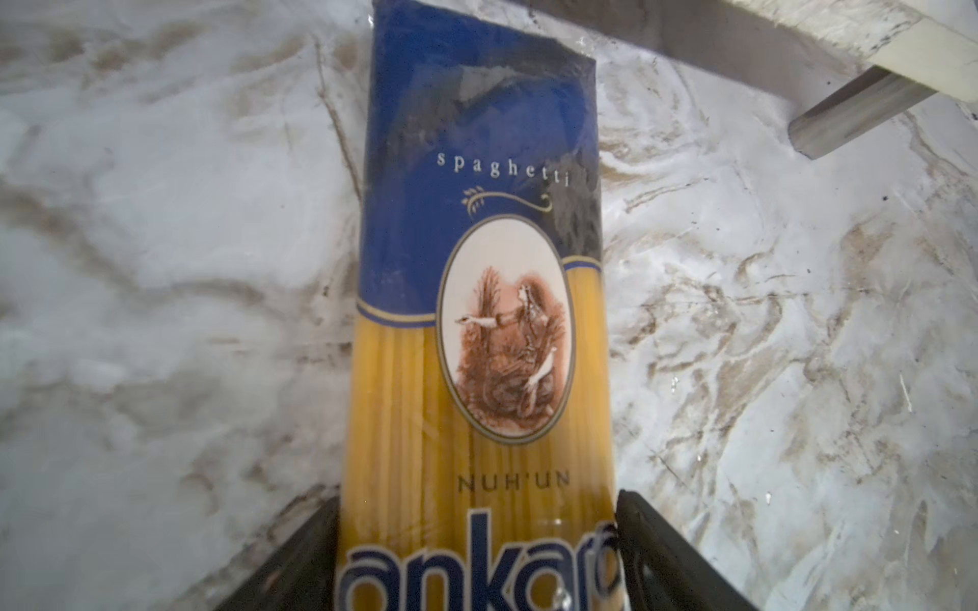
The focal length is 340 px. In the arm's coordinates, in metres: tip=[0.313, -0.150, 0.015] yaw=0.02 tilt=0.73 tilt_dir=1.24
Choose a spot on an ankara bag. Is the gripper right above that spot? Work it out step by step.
Ankara bag: at (477, 265)
Where the gripper would land: (480, 520)
Gap right in the picture ≈ -0.006 m
Gap up in the picture ≈ 0.062 m
Picture right, in the arm's axes = (cos(yaw), sin(yaw)) = (cos(0.02), sin(0.02)) = (1.000, 0.020)
Picture up, in the arm's axes = (-sin(yaw), cos(yaw)) = (-0.020, 1.000)
Move = gap right * picture right + gap up * picture up = -0.006 * (1.000, 0.020) + 0.062 * (-0.020, 1.000) = (-0.007, 0.062) m
Goal = tip + move = (0.313, -0.150) + (-0.007, 0.062) = (0.306, -0.088) m
Distance to move = sqrt((-0.007)^2 + 0.062^2) = 0.062 m
Lined up (within 0.02 m)? 0.062 >= 0.02, so no
